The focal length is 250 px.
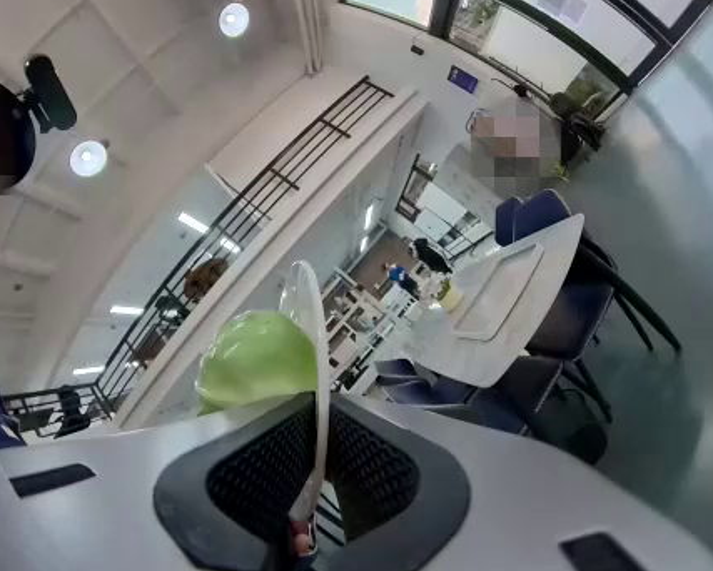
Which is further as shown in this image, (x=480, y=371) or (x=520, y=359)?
(x=520, y=359)

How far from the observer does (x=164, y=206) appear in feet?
11.87

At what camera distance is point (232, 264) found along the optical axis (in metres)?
3.21

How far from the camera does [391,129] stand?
371.3 cm

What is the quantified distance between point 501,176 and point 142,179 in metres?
6.32

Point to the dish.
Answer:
(313, 326)

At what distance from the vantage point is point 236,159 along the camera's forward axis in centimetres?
385.6

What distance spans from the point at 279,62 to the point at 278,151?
2.13 m

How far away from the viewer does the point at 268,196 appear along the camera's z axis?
3681mm

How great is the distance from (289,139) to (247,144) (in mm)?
794

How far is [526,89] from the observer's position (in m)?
2.43

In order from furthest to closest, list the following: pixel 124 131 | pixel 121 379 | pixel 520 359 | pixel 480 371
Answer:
1. pixel 121 379
2. pixel 124 131
3. pixel 520 359
4. pixel 480 371

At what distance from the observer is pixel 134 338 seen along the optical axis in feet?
11.16

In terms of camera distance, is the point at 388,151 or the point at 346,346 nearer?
the point at 346,346

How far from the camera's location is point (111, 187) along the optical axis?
298.3cm

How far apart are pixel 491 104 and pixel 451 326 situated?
3.55m

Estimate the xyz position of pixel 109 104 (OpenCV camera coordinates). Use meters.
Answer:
(-3.661, -2.786, 2.234)

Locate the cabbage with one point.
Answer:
[254, 359]

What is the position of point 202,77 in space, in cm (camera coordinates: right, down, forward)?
(-255.3, -363.9, 311.8)
